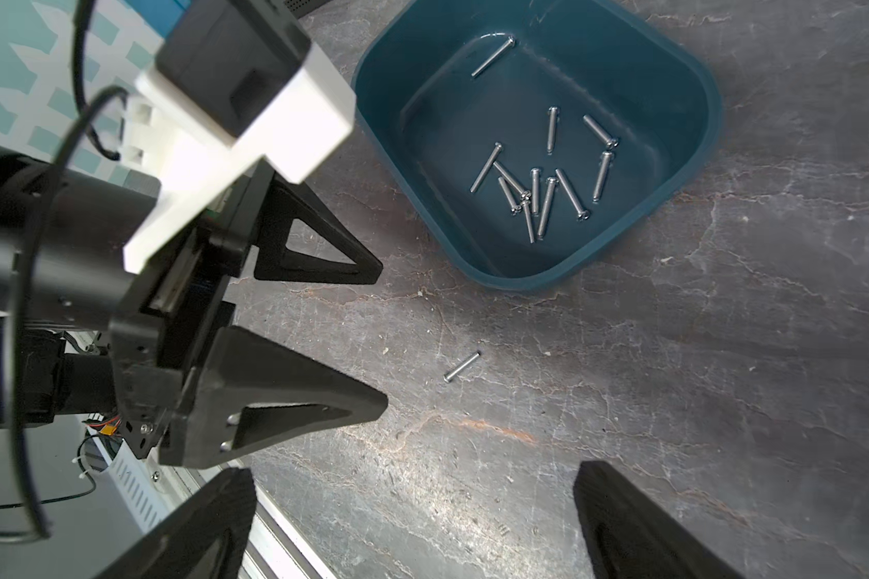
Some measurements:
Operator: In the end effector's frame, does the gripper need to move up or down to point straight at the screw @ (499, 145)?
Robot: up
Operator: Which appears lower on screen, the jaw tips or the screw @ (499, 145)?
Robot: the jaw tips
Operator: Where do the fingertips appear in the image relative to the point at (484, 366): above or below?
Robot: below
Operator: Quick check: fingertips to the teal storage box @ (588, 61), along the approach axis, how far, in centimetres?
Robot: ~24 centimetres
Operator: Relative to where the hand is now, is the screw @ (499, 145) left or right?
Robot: right
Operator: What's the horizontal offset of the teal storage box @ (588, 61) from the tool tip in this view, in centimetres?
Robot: right: 13 centimetres
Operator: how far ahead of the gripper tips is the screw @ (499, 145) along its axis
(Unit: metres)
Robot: ~0.25 metres
